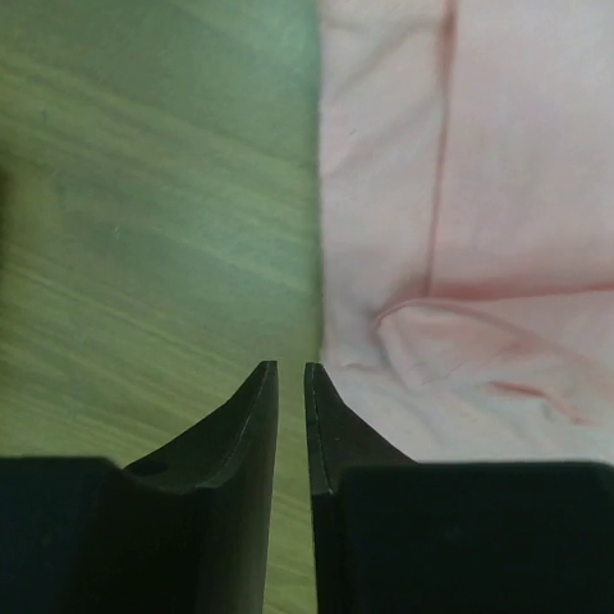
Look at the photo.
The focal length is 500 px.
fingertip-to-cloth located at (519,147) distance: 10 cm
